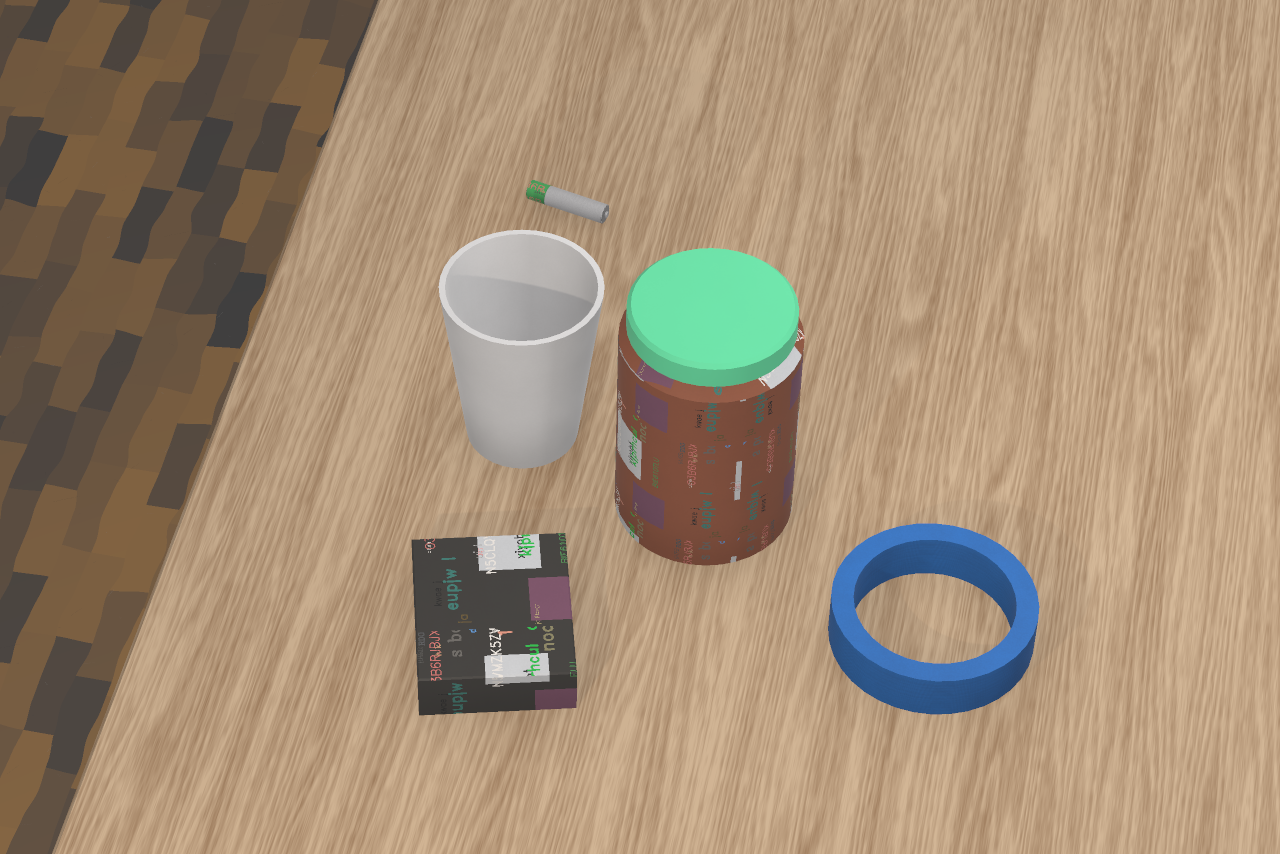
Q: distance between the cup near (521, 378) and the battery near (567, 201)? No need to be exact. Tell me briefly. Answer: Best guess: 0.2 m.
Tell me the distance from the camera to the battery near (567, 201). No need to be exact. Tell me briefly. Answer: The depth is 1.8 m.
Could you estimate how far the cup near (521, 378) is from the camera? No need to be exact. Tell me briefly. Answer: I'd say 1.7 m.
Distance of the jar near (707, 406) relative to the spot at (197, 280)? No need to be exact. Tell me briefly. Answer: 1.6 m or so.
How far is the jar near (707, 406) from where the picture was taken? No need to be exact. Tell me briefly. Answer: 1.6 m or so.
Is the spot at (97, 708) nearer to the camera than the spot at (734, 407), or the other way round? Tell me briefly. Answer: The spot at (734, 407), I think.
The spot at (197, 280) is how far from the camera? No need to be exact. Tell me briefly. Answer: 3.1 m from the camera.
